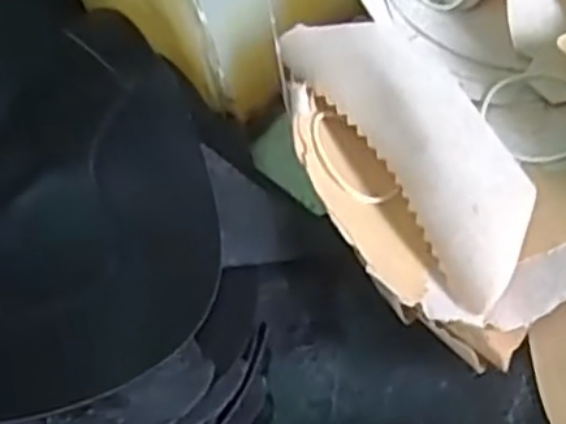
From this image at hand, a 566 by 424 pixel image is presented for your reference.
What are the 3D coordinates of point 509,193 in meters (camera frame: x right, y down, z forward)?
(0.092, -0.008, 0.333)

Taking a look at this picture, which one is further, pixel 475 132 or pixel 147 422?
pixel 475 132

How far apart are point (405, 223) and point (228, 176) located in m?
0.076

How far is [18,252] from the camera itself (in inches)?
13.28

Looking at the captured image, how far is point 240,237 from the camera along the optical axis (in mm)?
343

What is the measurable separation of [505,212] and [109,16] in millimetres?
196

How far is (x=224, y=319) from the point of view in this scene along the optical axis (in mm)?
326

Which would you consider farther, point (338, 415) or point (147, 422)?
point (338, 415)

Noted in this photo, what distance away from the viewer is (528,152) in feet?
1.164

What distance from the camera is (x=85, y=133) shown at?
1.165ft

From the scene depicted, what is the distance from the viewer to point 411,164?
0.341 metres

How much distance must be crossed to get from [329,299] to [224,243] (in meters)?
0.048

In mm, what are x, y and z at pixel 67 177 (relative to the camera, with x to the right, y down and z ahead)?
(-84, -14, 350)

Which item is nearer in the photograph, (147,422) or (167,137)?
(147,422)

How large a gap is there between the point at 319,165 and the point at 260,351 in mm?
77

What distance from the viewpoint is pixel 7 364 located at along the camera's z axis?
31.8 centimetres

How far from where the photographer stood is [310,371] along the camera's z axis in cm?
33.8

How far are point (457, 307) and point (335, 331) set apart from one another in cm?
5.5

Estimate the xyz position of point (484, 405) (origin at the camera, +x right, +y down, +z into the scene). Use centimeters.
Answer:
(7.8, 7.6, 31.9)

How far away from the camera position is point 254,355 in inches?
12.89

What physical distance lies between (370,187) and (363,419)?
3.76 inches
